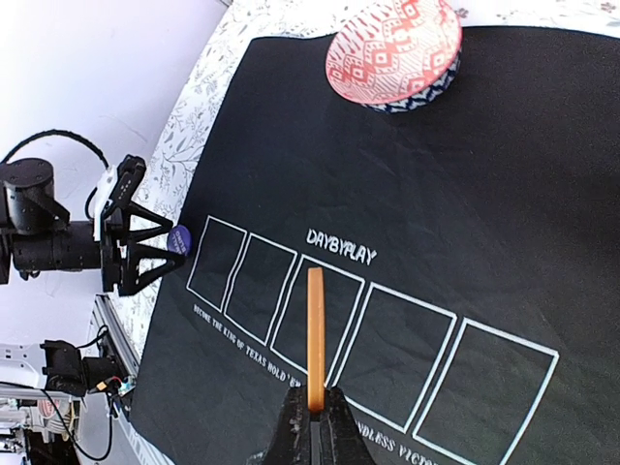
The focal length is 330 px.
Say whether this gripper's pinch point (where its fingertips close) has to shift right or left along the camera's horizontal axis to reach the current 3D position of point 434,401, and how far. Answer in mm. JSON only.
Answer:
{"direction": "right", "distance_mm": 85}

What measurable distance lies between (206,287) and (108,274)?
0.117 m

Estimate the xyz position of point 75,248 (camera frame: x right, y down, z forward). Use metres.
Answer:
(-0.256, 0.020, 0.294)

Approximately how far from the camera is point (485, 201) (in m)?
0.210

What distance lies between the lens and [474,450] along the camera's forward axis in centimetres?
17.3

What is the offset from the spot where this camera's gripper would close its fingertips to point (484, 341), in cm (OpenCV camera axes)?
(11.4, 2.2, 9.8)

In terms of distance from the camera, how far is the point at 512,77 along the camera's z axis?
209mm

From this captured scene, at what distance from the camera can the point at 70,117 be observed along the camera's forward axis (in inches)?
19.09

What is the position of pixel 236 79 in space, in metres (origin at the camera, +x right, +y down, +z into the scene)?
(-0.101, -0.203, 0.407)

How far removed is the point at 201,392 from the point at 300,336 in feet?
0.560

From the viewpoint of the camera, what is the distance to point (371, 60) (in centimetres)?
27.5

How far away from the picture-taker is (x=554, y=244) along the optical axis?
6.88 inches

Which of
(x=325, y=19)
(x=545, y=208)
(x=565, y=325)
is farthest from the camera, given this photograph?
(x=325, y=19)

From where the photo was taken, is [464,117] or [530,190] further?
[464,117]

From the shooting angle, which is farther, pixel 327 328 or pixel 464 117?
pixel 327 328

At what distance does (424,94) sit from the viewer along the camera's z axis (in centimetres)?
20.8

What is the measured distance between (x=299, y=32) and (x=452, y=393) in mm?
436

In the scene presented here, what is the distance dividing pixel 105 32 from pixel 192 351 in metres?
0.587

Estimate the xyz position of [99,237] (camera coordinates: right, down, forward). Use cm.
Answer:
(-22.8, 0.8, 30.4)

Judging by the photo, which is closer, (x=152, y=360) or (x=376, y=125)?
(x=376, y=125)

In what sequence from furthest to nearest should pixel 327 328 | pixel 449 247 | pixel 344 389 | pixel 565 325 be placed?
pixel 327 328
pixel 344 389
pixel 449 247
pixel 565 325

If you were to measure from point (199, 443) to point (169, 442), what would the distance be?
3.00 inches

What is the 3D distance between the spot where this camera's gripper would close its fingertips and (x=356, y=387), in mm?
165

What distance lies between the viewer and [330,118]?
313mm

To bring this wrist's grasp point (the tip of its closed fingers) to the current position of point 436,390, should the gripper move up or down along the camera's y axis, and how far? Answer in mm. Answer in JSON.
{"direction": "down", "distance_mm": 60}

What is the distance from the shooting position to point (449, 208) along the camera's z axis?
0.227m

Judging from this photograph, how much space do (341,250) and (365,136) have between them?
0.341ft
